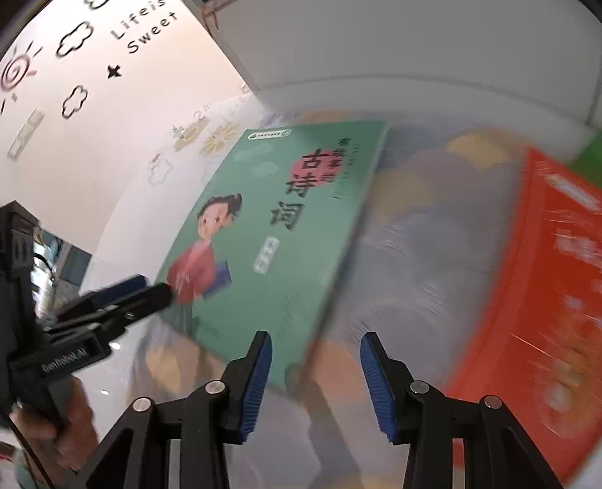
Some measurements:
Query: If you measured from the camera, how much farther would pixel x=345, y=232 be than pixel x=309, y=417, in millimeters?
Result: 39 millimeters.
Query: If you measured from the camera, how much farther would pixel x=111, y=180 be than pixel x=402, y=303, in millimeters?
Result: 832 millimeters.
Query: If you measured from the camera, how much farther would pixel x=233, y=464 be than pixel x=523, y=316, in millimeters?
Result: 24 millimeters.
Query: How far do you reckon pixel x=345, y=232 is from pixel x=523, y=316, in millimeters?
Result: 113 millimeters.
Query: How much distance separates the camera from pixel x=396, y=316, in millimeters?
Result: 118 millimeters.
